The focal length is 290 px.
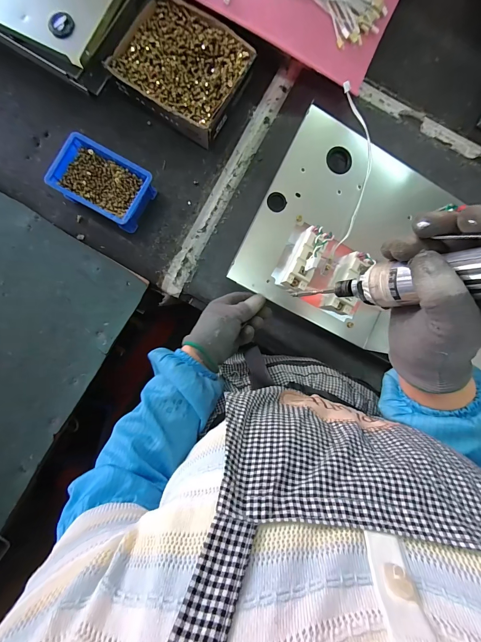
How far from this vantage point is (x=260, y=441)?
212mm

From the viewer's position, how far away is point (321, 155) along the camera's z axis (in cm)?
46.4

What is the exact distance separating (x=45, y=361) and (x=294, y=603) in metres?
0.526

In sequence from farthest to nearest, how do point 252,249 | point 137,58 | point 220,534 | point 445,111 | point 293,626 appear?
point 445,111
point 137,58
point 252,249
point 220,534
point 293,626

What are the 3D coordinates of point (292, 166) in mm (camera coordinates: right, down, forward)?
(81, -241, 453)

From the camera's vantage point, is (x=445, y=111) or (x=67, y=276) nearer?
(x=67, y=276)

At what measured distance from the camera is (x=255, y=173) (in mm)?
539

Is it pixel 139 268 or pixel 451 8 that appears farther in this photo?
pixel 451 8

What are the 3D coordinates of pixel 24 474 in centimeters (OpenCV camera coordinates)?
(-37.5, 26.5, 50.3)

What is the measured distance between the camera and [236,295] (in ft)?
1.473

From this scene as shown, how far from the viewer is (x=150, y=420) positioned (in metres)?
0.339

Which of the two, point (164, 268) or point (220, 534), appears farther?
point (164, 268)

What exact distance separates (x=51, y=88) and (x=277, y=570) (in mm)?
771

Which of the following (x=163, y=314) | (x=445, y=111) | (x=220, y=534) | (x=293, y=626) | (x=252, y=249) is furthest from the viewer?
(x=163, y=314)

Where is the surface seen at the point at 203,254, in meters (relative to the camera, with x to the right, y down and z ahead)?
(-0.067, -0.122, 0.529)

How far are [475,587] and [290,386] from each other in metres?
0.224

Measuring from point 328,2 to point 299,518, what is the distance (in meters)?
0.786

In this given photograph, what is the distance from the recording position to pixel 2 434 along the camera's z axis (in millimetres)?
515

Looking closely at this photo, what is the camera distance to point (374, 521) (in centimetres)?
17.4

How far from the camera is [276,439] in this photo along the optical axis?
8.40 inches

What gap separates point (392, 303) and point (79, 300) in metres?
0.495

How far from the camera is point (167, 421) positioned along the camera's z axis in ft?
1.144

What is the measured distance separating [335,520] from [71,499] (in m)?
0.269
